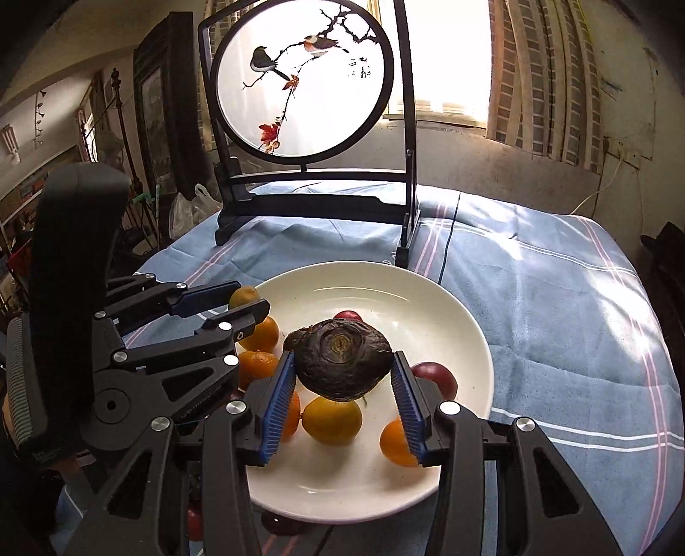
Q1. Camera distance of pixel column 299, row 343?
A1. approximately 121 millimetres

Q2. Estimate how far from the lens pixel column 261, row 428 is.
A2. approximately 70 millimetres

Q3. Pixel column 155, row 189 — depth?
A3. approximately 1399 millimetres

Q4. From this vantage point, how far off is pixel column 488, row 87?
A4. approximately 616 millimetres

